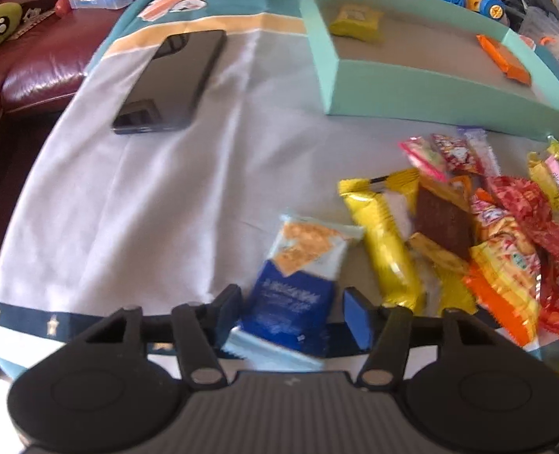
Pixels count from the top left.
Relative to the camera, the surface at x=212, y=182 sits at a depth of 201 millimeters.
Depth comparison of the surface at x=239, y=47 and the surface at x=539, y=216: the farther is the surface at x=239, y=47.
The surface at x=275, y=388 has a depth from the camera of 57 millimeters.
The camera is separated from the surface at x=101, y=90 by 256 millimeters.
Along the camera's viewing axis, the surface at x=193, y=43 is 268 millimeters out.
